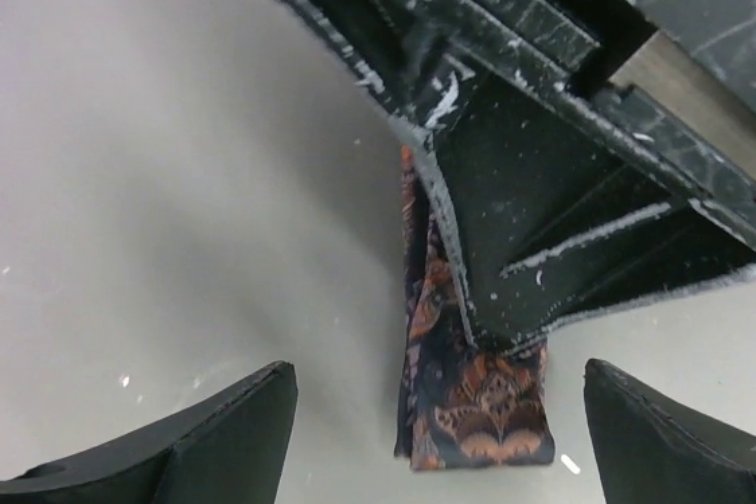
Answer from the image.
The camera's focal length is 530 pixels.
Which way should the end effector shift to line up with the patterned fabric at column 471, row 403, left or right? Right, as far as I can tell.
